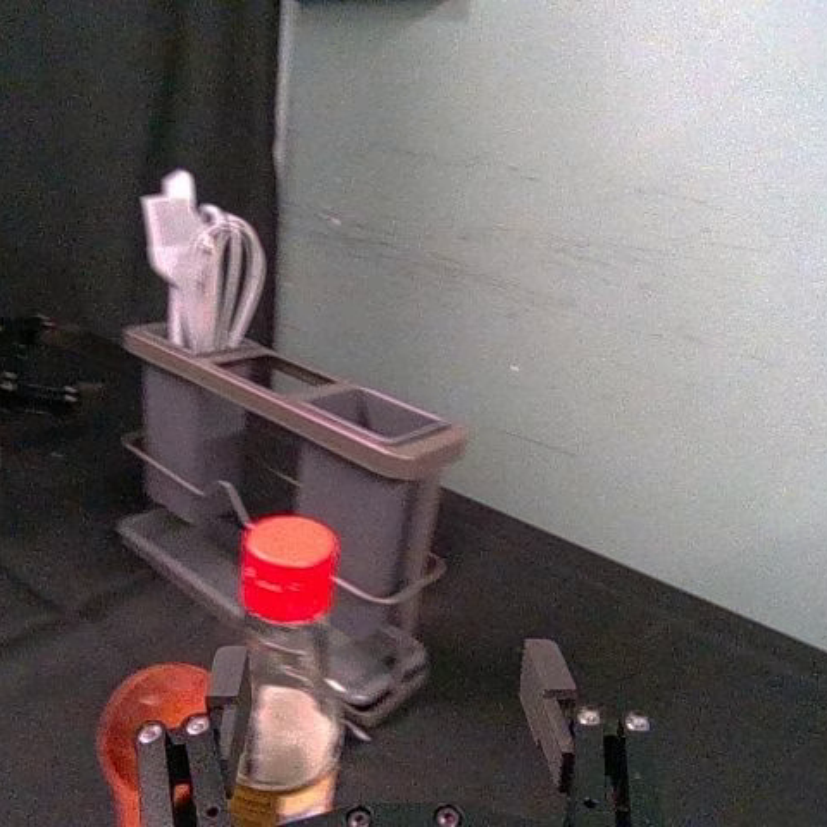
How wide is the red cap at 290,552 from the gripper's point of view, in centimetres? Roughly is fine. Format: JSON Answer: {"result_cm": 3}
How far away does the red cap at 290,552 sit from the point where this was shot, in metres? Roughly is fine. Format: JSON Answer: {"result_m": 0.20}
